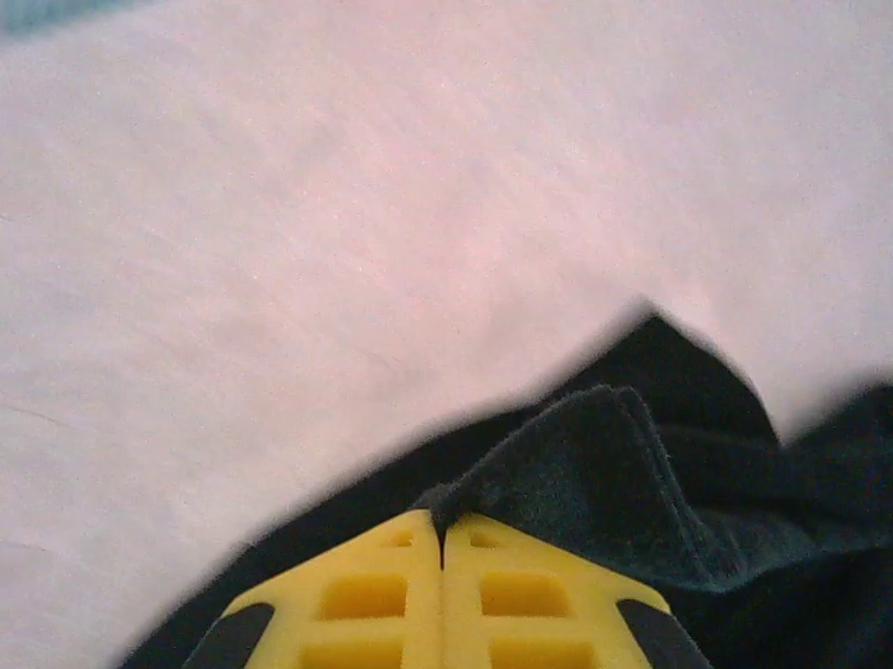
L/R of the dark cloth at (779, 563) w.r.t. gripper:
right
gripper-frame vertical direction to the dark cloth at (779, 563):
down
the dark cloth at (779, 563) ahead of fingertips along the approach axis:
7.6 cm
